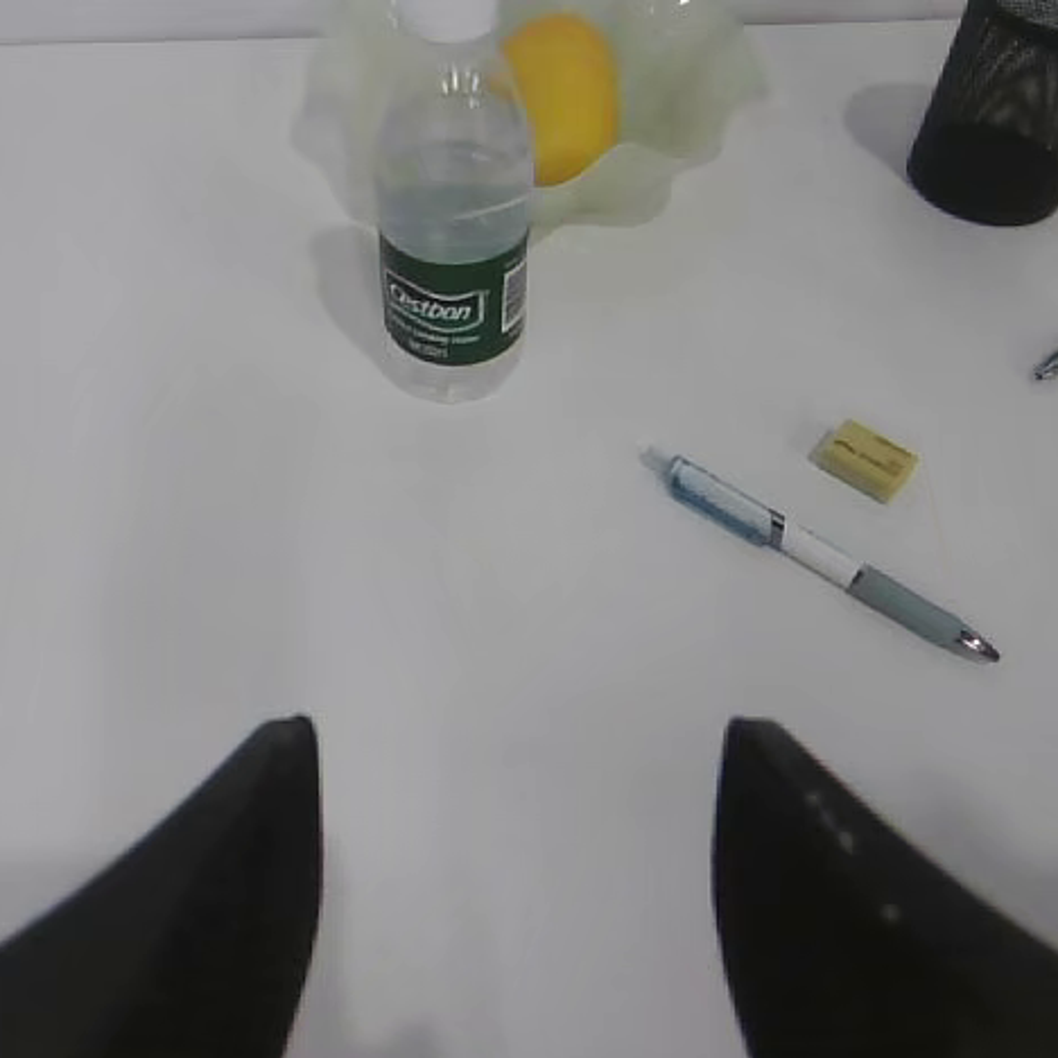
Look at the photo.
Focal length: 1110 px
The estimated length of the yellow eraser located at (855, 453) is 3 centimetres.
Of the two, the smooth yellow-orange mango located at (559, 55) and the bottle located at (453, 152), the one nearest the camera is the bottle.
The depth of the grey pen located at (688, 484) is 44 centimetres.
